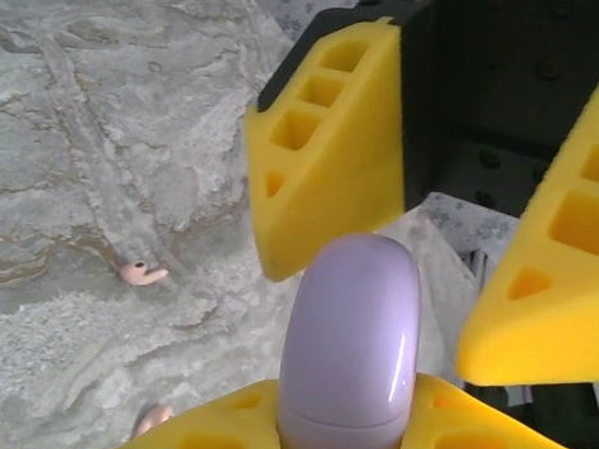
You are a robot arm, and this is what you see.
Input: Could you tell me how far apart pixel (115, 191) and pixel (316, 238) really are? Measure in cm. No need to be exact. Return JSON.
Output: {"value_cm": 26}
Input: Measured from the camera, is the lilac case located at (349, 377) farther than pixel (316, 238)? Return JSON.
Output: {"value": false}
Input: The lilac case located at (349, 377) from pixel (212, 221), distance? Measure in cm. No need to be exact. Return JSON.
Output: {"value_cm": 33}
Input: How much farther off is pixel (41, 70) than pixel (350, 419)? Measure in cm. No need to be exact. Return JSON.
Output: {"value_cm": 28}
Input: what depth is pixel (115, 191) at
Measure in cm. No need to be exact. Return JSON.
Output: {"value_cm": 34}
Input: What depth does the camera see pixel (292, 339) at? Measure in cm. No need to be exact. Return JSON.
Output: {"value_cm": 7}
